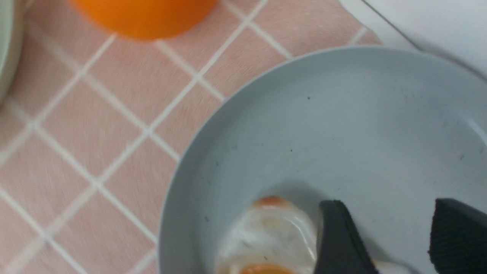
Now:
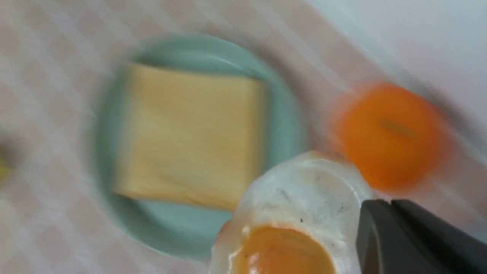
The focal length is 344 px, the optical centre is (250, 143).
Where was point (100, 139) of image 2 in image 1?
out of view
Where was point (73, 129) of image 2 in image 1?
out of view
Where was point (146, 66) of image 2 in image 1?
out of view
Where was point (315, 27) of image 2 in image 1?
out of view
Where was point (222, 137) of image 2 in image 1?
out of view
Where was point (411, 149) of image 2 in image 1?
out of view
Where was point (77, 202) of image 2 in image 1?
out of view
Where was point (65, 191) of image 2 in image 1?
out of view
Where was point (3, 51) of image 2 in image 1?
out of view
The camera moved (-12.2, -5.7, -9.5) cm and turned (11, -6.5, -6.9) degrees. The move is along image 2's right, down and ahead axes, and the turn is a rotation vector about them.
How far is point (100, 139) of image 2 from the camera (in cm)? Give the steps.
Match in image 1: out of view, so can't triangulate
Estimated depth ~ 32.6 cm
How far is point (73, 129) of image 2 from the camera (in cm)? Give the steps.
Match in image 1: out of view, so can't triangulate
Estimated depth ~ 33.7 cm
